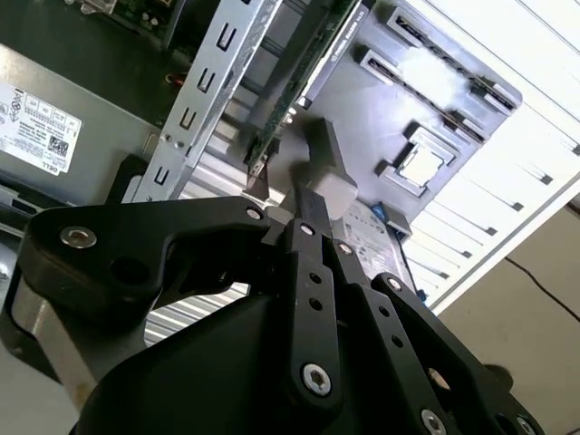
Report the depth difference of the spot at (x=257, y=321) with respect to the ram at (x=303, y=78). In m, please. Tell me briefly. Close to -0.186 m.
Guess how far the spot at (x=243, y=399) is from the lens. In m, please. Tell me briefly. Depth: 0.060 m.
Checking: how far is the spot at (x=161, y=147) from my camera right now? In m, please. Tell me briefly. Close to 0.190 m.
